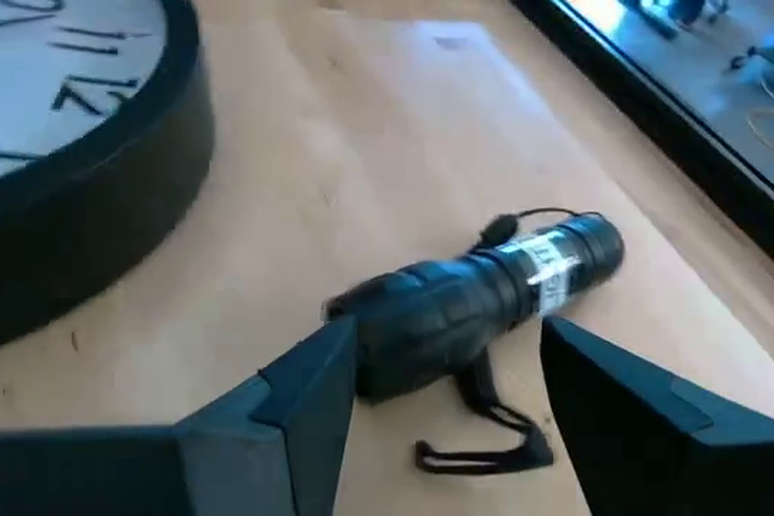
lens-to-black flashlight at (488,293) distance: 5.7 inches.
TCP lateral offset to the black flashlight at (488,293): Right 0.5 inches.
